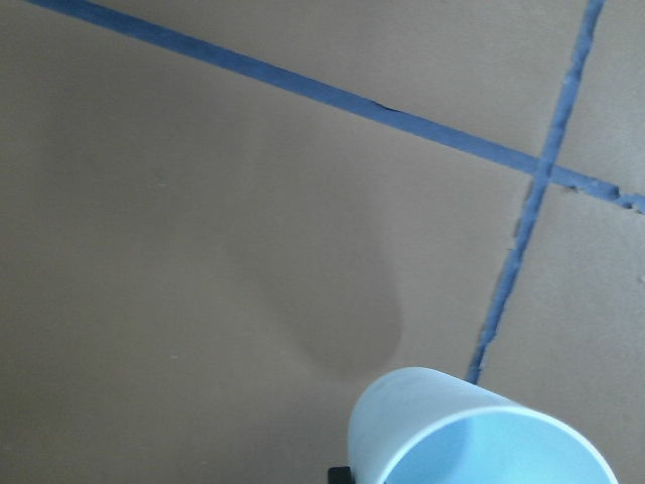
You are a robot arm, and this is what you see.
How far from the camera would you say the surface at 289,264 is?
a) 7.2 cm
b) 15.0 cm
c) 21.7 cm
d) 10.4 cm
c
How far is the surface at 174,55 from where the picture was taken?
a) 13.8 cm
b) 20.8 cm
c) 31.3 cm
b
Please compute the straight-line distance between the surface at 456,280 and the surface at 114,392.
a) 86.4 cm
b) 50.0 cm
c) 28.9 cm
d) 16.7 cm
d
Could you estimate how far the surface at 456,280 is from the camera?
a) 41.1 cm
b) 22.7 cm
b
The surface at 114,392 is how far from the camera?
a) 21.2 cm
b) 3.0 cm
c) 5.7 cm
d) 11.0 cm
a
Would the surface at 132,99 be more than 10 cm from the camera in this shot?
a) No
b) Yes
b
